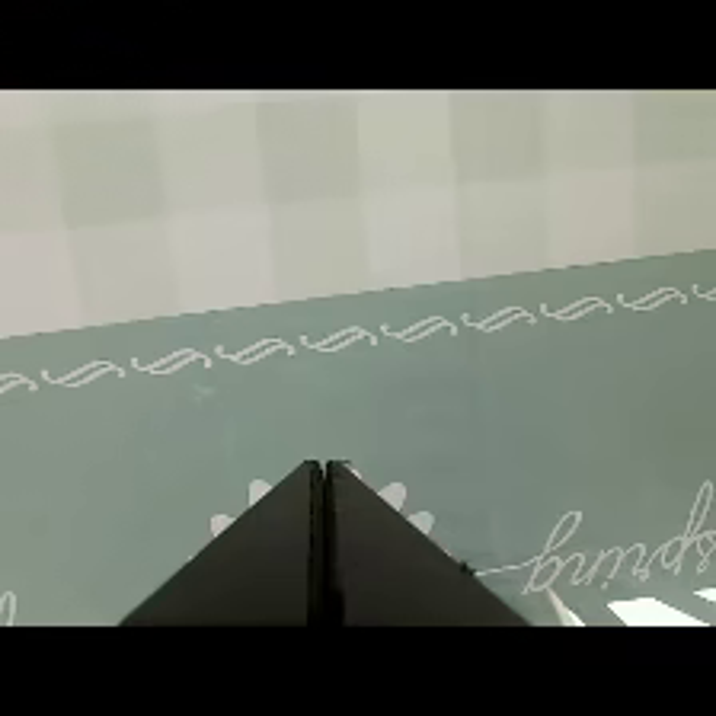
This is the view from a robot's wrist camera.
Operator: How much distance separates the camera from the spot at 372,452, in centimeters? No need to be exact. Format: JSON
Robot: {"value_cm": 33}
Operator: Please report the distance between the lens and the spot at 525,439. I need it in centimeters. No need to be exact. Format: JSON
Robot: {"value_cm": 34}
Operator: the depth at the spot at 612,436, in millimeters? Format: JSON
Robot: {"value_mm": 348}
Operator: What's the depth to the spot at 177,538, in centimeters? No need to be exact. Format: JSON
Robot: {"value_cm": 33}
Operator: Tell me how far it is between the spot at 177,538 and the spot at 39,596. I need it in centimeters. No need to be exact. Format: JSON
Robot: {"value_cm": 6}
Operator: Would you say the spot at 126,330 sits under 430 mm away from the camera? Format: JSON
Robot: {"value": true}
